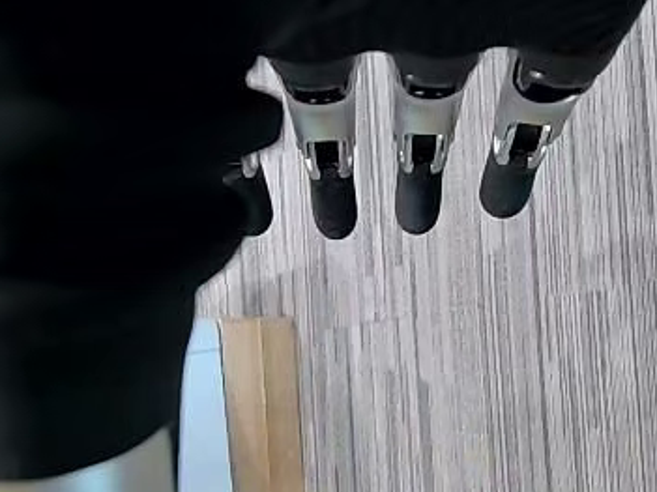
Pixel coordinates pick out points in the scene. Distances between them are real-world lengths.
1. Judging from the image, how far is the spot at pixel [304, 281] from the spot at pixel [530, 463]?
49.3 centimeters
2. What is the distance between the camera and the spot at pixel [304, 281]?
99.2 centimeters
3. what is distance of the spot at pixel [530, 463] to the camera
61.5 centimeters
